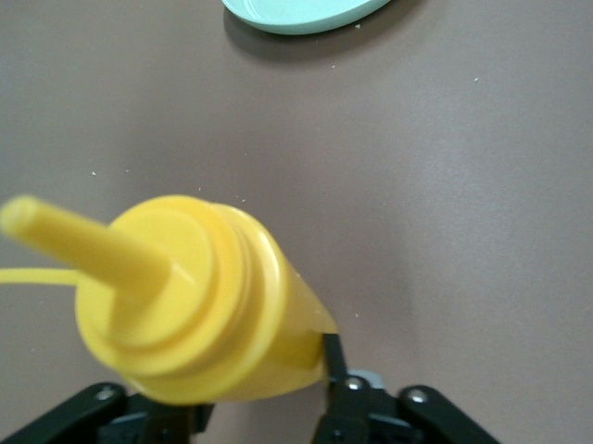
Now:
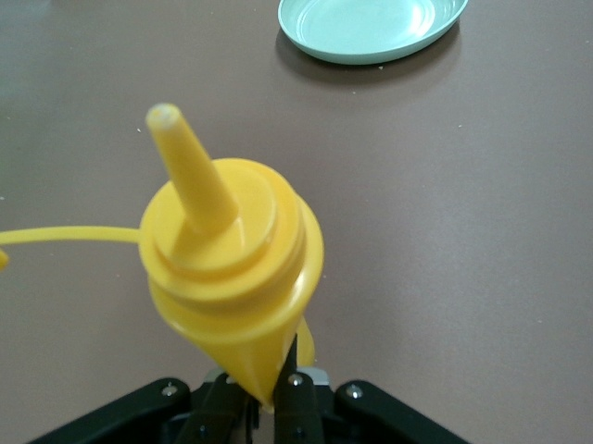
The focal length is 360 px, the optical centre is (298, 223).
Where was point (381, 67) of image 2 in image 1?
[358, 26]
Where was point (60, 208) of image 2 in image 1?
[29, 289]
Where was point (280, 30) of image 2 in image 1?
[225, 10]
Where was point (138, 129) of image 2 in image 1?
[93, 172]
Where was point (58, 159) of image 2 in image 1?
hidden
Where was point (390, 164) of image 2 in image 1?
[401, 148]
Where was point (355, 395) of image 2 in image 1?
on the gripper
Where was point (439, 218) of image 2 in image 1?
[482, 207]
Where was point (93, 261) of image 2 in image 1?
[80, 347]
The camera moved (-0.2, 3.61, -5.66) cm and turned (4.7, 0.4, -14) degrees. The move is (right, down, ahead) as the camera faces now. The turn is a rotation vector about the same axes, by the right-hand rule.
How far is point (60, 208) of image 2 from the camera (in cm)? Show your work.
In image 1: (29, 289)
Lens distortion: small
Corrected for the turn = (29, 289) rotated by (-4.7, -0.4, 14) degrees = (10, 251)
Shift in x = 10 − 60 = -50 px
Pixels from centre = 10 − 298 = -288 px
Depth = (focal length × move right − pixels from centre × move ahead) ÷ shift = (360 × (-0.2) − (-288) × (-5.66)) ÷ (-50) = (-72 − 1630.08) ÷ (-50) = -1702.08 ÷ (-50) = 34.0 cm
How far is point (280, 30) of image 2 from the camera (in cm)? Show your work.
In image 1: (225, 10)
Lens distortion: small
Corrected for the turn = (225, 10) rotated by (-4.7, -0.4, 14) degrees = (274, 37)
Shift in y = 37 − 30 = 7 px, too small to triangulate
Estimated depth ≈ 41.6 cm
